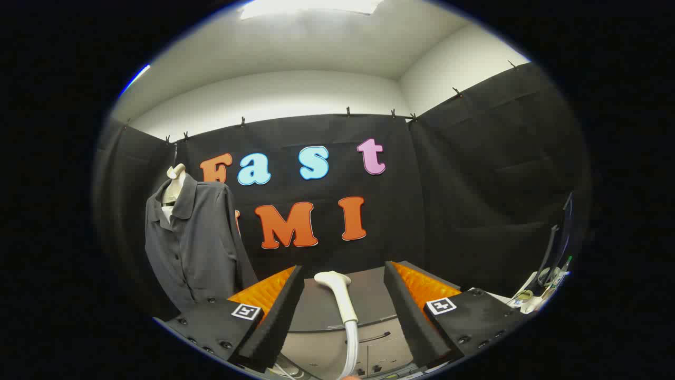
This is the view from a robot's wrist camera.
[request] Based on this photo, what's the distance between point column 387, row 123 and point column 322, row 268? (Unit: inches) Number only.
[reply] 56.6
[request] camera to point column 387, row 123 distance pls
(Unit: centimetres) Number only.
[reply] 134.9
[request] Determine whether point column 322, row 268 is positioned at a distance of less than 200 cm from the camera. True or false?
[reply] True
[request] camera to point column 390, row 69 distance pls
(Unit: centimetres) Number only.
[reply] 147.6
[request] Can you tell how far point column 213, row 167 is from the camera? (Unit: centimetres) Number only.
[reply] 94.9
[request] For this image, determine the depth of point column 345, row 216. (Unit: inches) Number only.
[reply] 45.1
